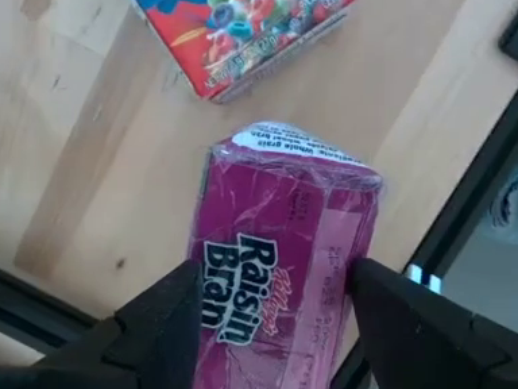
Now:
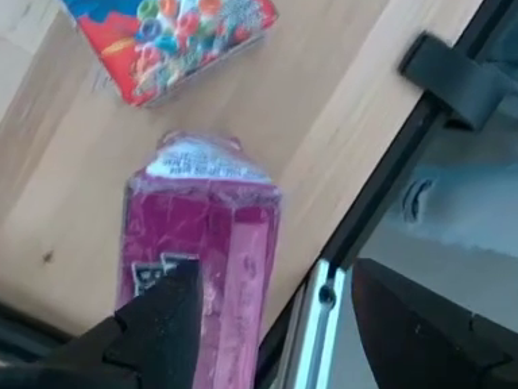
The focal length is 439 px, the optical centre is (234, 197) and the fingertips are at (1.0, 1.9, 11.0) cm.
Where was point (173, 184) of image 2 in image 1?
[260, 156]
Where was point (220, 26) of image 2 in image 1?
[297, 5]
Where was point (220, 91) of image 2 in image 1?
[296, 82]
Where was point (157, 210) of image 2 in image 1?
[239, 183]
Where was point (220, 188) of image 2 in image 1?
[313, 166]
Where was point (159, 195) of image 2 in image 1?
[244, 166]
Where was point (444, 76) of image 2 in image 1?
out of view
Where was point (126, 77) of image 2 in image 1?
[198, 68]
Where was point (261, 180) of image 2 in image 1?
[358, 164]
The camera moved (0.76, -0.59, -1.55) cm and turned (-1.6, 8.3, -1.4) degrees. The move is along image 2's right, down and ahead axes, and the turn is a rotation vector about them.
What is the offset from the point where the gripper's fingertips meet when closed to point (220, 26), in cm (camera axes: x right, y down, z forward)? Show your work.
Match in image 1: (297, 5)
Lens distortion: small
With the camera's turn undone = (297, 5) rotated by (1.6, -8.3, 1.4) degrees = (238, -7)
Disparity in y = -7 - 26 = -33 px
Pixels from centre = -7 - 197 = -204 px
Depth = (focal length × move down - pixels from centre × move ahead) / disparity = (439 × (-0.59) - (-204) × (-1.55)) / (-33) = (-259.01 - 316.2) / (-33) = -575.21 / (-33) = 17.4 cm
Right of the camera = (x - centre x) × depth / focal length = (220 - 234) × 17.4 / 439 = -0.6 cm
Down from the camera = (y - centre y) × depth / focal length = (26 - 197) × 17.4 / 439 = -6.8 cm
From the fingertips = (right, down, depth) - fingertips = (-0.6, -6.8, 17.4) - (1.0, 1.9, 11.0) = (-1.6, -8.7, 6.4) cm
Would closing now pinch that exact spot? no
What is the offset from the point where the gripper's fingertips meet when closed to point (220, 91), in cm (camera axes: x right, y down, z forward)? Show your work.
Match in image 1: (296, 82)
Lens distortion: small
With the camera's turn undone = (296, 82) rotated by (1.6, -8.3, 1.4) degrees = (235, 71)
Disparity in y = 71 - 91 = -20 px
Pixels from centre = 71 - 197 = -126 px
Depth = (focal length × move down - pixels from centre × move ahead) / disparity = (439 × (-0.59) - (-126) × (-1.55)) / (-20) = (-259.01 - 195.3) / (-20) = -454.31 / (-20) = 22.7 cm
Right of the camera = (x - centre x) × depth / focal length = (220 - 234) × 22.7 / 439 = -0.7 cm
Down from the camera = (y - centre y) × depth / focal length = (91 - 197) × 22.7 / 439 = -5.5 cm
From the fingertips = (right, down, depth) - fingertips = (-0.7, -5.5, 22.7) - (1.0, 1.9, 11.0) = (-1.7, -7.4, 11.7) cm
Would closing now pinch that exact spot? no
